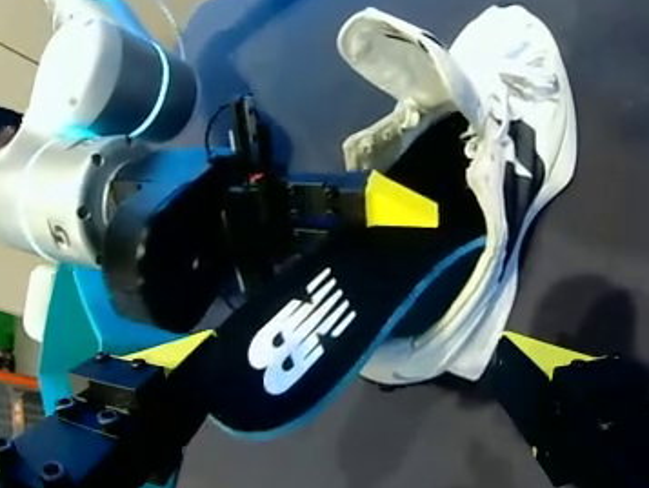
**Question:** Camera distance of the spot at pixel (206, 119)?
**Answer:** 60.6 cm

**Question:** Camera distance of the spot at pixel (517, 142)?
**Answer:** 19.5 cm

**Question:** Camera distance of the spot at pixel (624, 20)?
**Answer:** 20.6 cm

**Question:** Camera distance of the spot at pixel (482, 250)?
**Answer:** 16.9 cm

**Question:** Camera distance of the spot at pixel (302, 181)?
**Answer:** 19.7 cm

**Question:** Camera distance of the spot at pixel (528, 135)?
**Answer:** 19.7 cm

